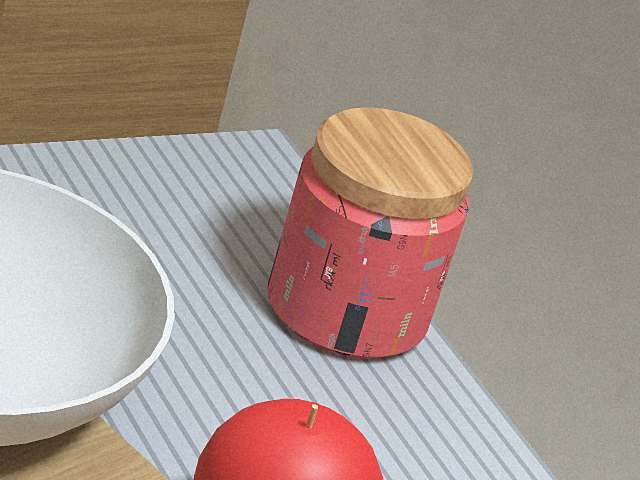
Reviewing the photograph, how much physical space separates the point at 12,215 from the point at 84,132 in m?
1.438

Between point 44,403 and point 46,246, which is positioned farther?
point 46,246

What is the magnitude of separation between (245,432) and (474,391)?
19.7cm

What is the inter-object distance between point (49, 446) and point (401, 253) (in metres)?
0.183

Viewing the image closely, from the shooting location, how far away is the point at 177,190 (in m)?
1.018

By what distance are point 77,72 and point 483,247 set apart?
0.543 m

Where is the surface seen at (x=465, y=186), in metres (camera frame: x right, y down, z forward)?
(0.066, -0.024, 0.902)

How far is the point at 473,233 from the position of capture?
245.3 centimetres

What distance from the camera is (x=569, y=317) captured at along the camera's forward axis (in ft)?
7.710

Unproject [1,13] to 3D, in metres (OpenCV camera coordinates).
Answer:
(-0.351, -0.249, 2.184)

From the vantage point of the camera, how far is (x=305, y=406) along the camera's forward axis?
783mm

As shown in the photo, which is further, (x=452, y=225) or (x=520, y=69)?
(x=520, y=69)

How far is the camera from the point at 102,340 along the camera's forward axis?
87.3cm

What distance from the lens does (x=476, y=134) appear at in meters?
2.662

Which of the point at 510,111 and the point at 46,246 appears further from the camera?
the point at 510,111

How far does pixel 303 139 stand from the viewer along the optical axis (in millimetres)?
2541

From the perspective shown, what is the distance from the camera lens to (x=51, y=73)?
7.410 feet
